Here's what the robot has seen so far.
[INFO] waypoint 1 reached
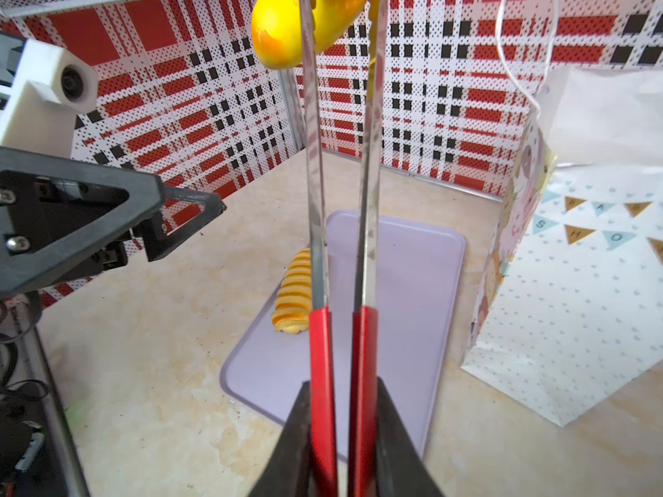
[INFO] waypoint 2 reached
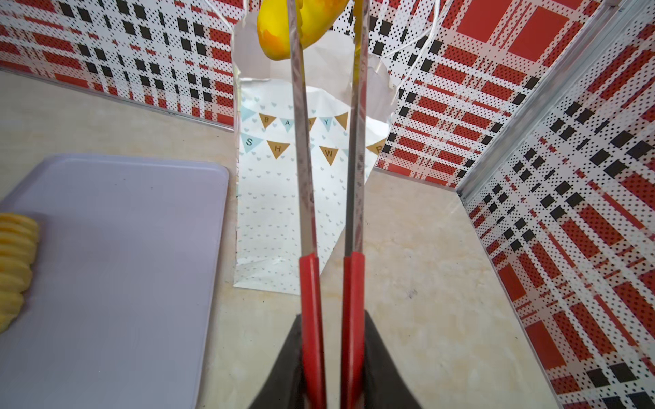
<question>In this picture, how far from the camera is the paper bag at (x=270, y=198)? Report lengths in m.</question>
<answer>It's 0.207 m away.</answer>
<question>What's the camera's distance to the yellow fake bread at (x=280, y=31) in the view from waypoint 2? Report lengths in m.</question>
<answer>It's about 0.167 m away.</answer>
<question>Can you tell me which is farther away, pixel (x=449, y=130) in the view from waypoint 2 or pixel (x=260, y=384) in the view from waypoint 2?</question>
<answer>I think pixel (x=449, y=130) in the view from waypoint 2.</answer>
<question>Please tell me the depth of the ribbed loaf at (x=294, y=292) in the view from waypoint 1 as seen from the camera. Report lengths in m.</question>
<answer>Approximately 0.410 m.</answer>
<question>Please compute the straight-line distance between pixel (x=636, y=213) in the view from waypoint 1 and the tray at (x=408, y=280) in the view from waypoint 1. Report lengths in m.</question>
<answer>About 0.307 m apart.</answer>
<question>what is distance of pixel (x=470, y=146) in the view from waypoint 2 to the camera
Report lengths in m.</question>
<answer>Estimated at 0.589 m.</answer>
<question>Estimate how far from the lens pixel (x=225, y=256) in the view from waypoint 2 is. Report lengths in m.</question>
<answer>0.339 m or so.</answer>
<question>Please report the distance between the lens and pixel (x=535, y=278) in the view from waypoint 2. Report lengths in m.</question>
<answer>0.446 m.</answer>
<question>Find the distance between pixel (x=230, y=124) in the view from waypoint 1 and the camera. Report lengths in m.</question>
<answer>0.725 m or so.</answer>
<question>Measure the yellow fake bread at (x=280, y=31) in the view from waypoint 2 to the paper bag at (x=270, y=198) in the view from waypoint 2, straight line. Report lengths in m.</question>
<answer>Around 0.122 m, point to point.</answer>
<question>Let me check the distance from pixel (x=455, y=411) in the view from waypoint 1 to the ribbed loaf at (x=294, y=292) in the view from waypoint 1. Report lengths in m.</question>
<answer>My estimate is 0.244 m.</answer>
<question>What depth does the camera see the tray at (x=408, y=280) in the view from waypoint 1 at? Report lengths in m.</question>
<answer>0.446 m, roughly.</answer>
